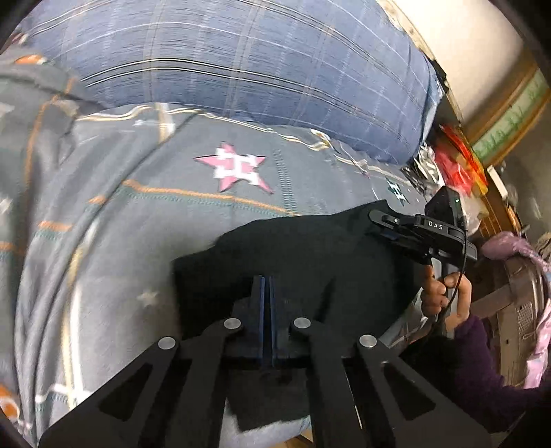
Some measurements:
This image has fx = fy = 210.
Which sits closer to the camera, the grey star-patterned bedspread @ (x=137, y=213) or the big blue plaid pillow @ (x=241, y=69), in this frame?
the grey star-patterned bedspread
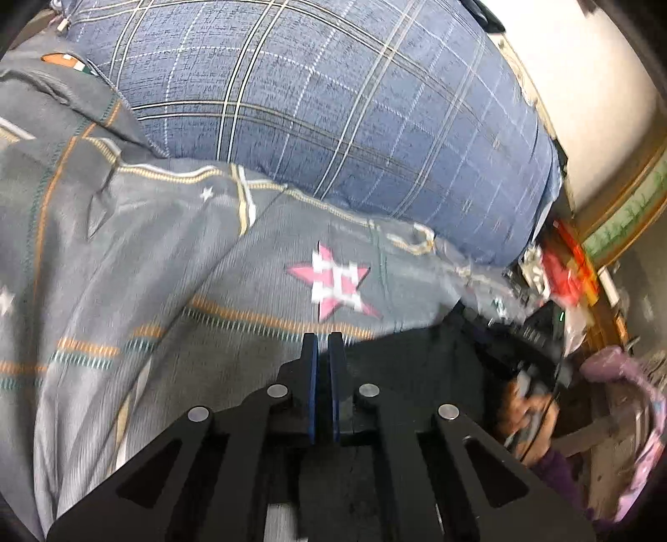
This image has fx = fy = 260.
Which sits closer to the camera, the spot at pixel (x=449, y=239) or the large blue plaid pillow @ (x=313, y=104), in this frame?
the large blue plaid pillow @ (x=313, y=104)
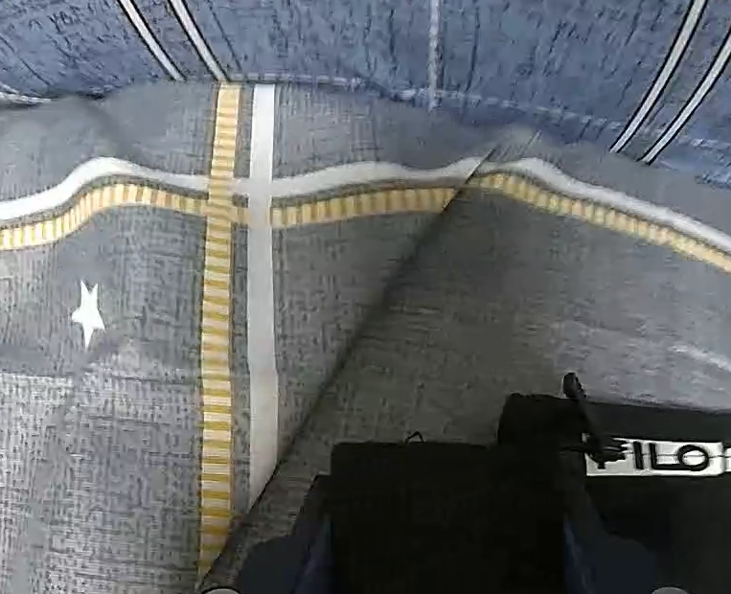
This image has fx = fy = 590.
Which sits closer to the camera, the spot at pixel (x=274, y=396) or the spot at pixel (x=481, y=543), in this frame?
the spot at pixel (x=481, y=543)
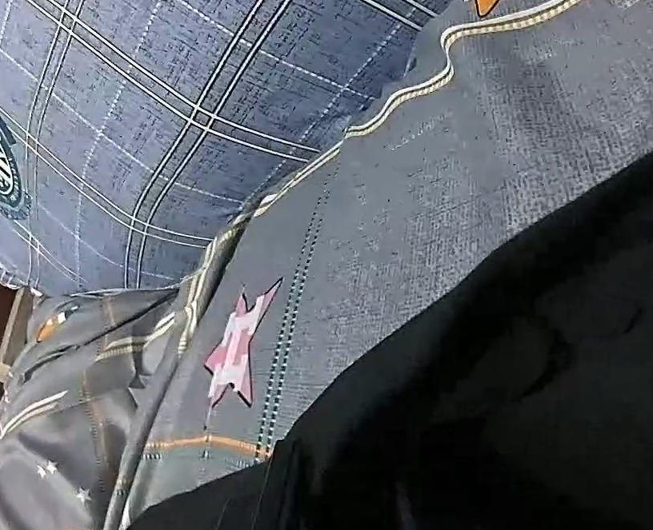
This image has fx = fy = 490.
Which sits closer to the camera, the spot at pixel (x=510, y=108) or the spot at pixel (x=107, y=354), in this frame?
the spot at pixel (x=510, y=108)
